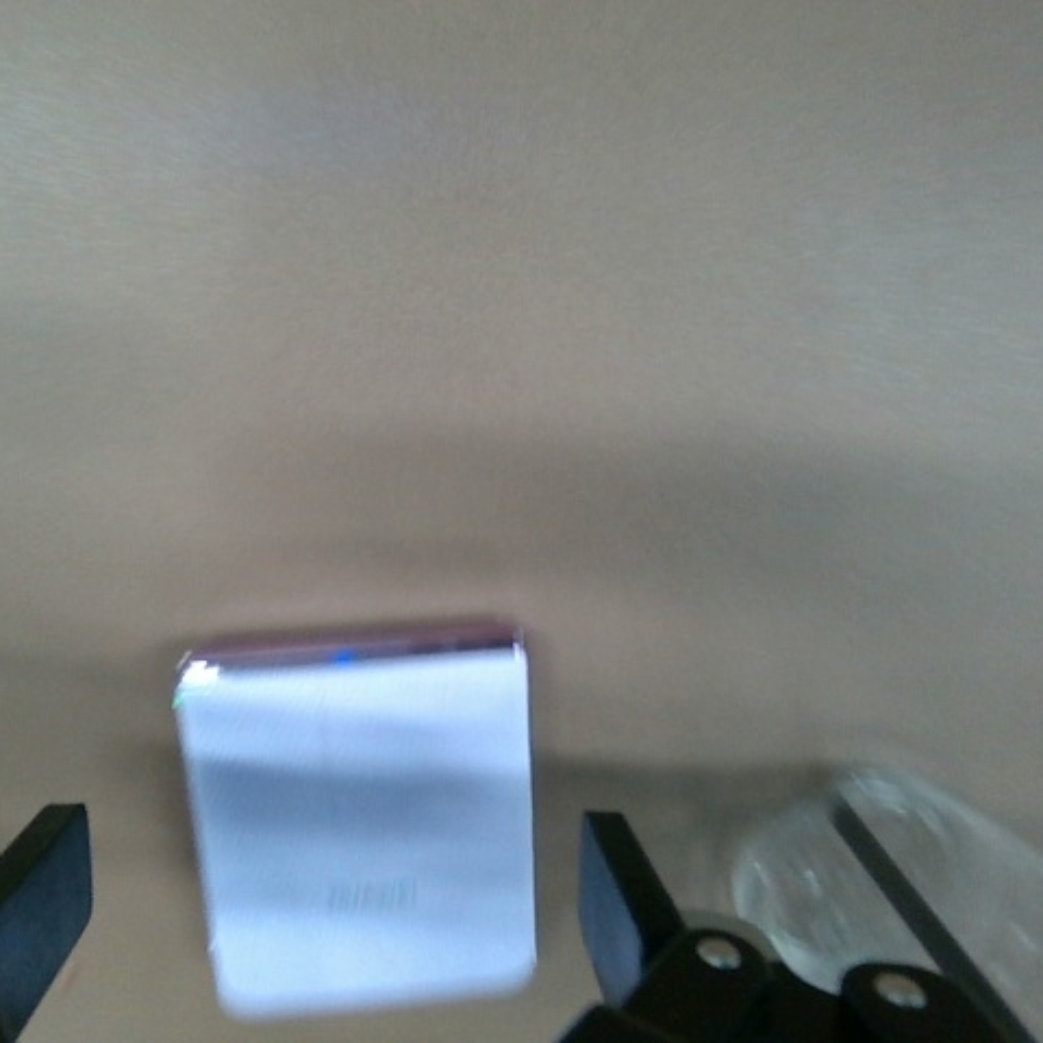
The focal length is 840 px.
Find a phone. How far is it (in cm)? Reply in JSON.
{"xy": [361, 781], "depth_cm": 18.3}
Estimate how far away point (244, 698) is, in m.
0.177
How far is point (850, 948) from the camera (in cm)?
21.1
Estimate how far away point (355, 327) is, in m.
0.174
